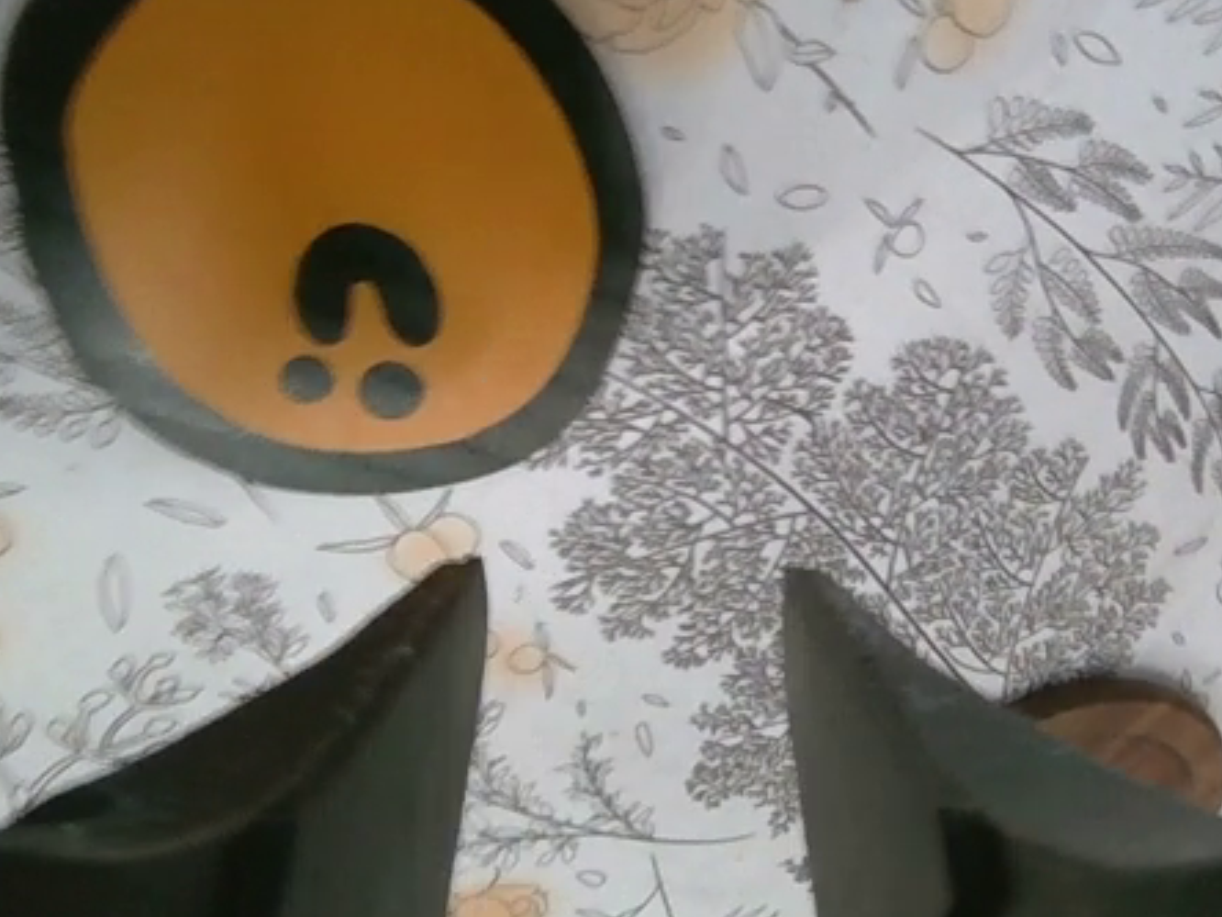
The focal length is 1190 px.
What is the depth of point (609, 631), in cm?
21.3
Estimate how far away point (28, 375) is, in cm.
16.3
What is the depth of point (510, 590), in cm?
20.2
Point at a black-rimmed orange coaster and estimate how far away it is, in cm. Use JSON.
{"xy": [312, 130], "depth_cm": 15.4}
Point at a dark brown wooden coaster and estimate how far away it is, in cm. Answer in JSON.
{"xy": [1132, 722], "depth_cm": 25.5}
